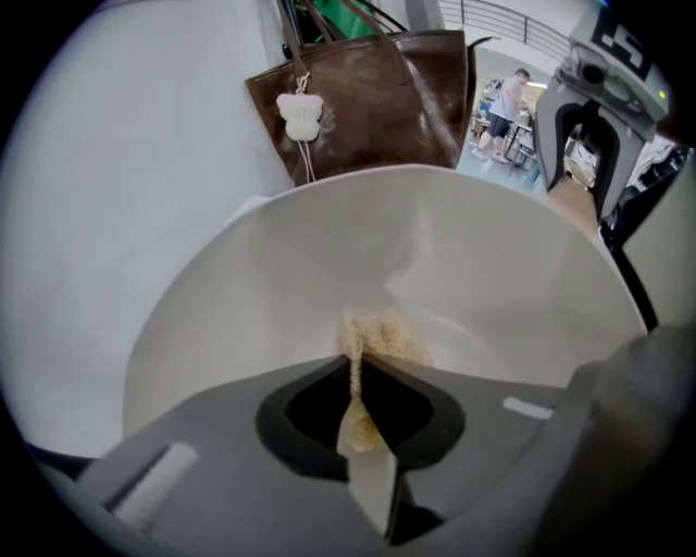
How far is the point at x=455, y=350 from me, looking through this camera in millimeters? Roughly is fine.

Roughly 109 millimeters from the viewpoint.

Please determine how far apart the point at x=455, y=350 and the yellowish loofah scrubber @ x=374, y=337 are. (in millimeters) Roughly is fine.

Around 65 millimeters.

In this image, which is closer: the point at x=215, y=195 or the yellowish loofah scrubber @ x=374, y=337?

The yellowish loofah scrubber @ x=374, y=337 is closer.

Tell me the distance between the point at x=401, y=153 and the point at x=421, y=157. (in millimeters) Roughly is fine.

About 33 millimeters.

